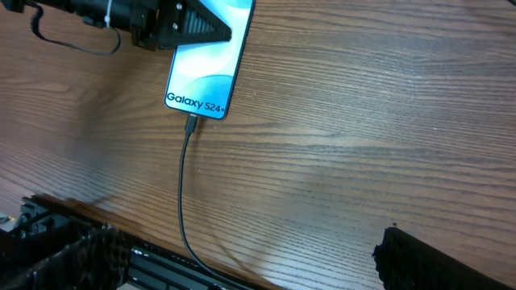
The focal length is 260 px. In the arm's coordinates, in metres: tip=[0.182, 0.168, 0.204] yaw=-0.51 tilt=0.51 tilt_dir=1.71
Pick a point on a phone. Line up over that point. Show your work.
Phone: pixel (205, 61)
Going straight down, the gripper lands at: (316, 169)
Gap right in the picture ≈ -0.136 m
Gap up in the picture ≈ 0.131 m
Picture right, in the arm's axes = (cos(yaw), sin(yaw)) = (cos(-0.51), sin(-0.51)) = (0.873, -0.488)
Picture up, in the arm's axes = (-sin(yaw), cos(yaw)) = (0.488, 0.873)
Move = gap right × picture right + gap up × picture up = -0.136 × (0.873, -0.488) + 0.131 × (0.488, 0.873) = (-0.055, 0.181) m
Target = tip + move = (0.182, 0.168) + (-0.055, 0.181) = (0.127, 0.349) m
Length of the move = √((-0.055)² + 0.181²) = 0.189 m
Lined up before the move (within 0.02 m)? 0.189 ≥ 0.02, so no
